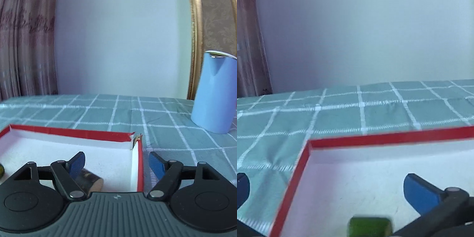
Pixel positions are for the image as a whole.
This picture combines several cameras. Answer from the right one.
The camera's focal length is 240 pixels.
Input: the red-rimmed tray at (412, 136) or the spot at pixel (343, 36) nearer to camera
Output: The red-rimmed tray at (412, 136) is closest.
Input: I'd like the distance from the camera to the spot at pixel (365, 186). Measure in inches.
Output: Its depth is about 9.7 inches.
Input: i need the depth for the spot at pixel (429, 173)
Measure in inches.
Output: Roughly 10.2 inches.
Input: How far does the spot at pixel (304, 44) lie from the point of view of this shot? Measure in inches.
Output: Estimated at 46.7 inches.
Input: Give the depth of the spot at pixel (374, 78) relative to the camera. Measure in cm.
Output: I'd say 117.7 centimetres.
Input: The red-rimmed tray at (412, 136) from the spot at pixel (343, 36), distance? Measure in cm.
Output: Estimated: 95.1 centimetres.
